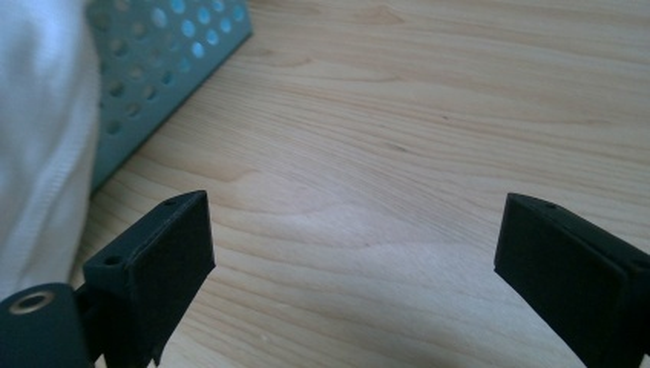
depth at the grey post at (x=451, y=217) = not in frame
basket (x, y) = (x=154, y=69)
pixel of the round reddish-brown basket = not found
